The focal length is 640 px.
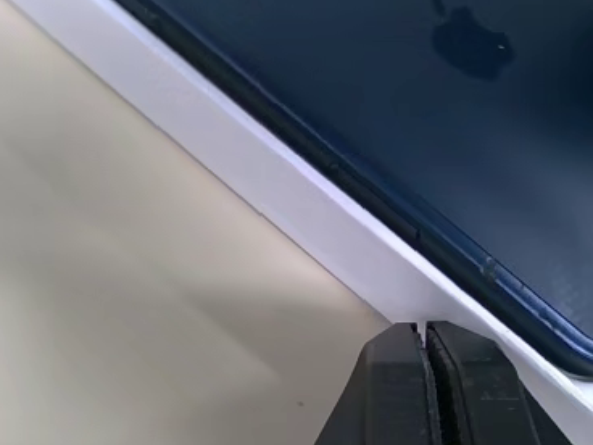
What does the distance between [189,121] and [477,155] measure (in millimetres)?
48

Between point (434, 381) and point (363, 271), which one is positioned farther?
point (363, 271)

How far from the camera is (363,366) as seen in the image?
79 millimetres

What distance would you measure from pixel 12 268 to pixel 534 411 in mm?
81

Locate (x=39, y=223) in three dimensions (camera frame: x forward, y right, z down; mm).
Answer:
(109, -42, 0)

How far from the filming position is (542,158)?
10.7cm

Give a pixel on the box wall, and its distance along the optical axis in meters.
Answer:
(253, 171), 0.106 meters

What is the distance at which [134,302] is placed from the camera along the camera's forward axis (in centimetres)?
10.6

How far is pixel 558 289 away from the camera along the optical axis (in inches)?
3.72

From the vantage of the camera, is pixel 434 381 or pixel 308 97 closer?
pixel 434 381

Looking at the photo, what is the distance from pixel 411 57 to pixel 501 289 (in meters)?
0.04

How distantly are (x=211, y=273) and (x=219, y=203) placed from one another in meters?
0.01

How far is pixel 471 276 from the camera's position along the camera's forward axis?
3.68 inches

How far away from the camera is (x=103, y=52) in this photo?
114 millimetres

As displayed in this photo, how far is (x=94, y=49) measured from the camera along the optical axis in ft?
0.38

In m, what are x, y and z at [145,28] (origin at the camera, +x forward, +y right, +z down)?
(0.106, -0.023, -0.030)

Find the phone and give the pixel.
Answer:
(413, 91)

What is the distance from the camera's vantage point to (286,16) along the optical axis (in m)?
0.10
